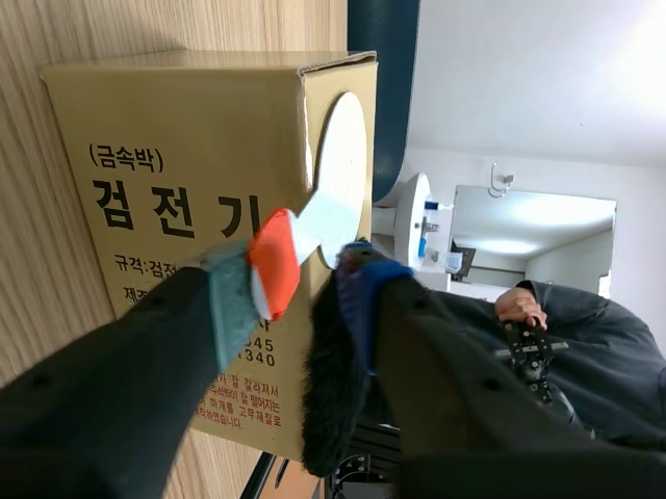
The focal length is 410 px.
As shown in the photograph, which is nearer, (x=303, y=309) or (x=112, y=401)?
(x=112, y=401)

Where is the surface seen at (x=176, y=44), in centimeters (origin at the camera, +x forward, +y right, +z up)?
(21.0, -8.5, 10.6)

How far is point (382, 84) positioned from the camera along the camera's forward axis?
0.575m

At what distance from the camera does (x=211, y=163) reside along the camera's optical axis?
138mm

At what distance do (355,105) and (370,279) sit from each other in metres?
0.094

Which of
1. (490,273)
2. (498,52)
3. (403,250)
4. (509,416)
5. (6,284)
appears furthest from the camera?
(490,273)

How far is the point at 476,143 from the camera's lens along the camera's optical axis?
2486 millimetres

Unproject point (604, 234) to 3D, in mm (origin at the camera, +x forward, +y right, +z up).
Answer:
(2429, 1598, 76)

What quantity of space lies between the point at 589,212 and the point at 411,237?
1.135 meters

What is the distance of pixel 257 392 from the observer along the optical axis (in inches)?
7.16

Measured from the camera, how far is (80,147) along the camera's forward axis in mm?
154

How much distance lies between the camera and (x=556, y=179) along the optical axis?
96.87 inches

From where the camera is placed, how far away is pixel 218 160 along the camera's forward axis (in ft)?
0.447

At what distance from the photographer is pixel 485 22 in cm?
151.1

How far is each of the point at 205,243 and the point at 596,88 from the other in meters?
2.111

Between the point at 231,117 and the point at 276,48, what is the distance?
0.747 feet

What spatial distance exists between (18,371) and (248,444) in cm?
10.5

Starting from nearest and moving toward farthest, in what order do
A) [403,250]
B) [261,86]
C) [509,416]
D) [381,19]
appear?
[509,416] < [261,86] < [381,19] < [403,250]

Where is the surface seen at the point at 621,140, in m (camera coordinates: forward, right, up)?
(2.127, 1.497, 0.564)

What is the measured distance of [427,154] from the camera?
8.790ft

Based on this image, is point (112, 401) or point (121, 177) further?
point (121, 177)

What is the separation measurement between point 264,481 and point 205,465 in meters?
0.137

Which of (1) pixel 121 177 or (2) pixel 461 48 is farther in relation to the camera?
(2) pixel 461 48
